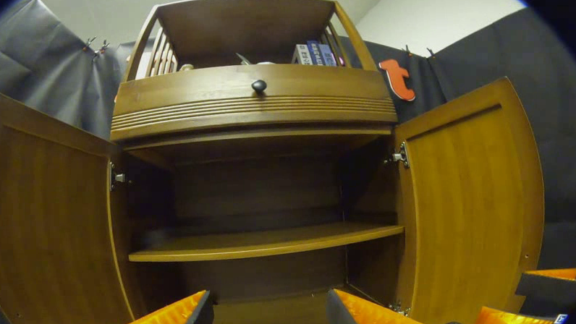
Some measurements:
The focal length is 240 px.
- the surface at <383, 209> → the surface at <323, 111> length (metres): 0.289
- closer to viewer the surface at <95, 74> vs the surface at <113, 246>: surface at <113, 246>
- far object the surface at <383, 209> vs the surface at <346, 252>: surface at <346, 252>
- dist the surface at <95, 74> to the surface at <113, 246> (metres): 0.974
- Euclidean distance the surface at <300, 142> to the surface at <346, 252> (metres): 0.488
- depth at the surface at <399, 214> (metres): 0.430
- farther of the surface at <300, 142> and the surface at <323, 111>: surface at <300, 142>
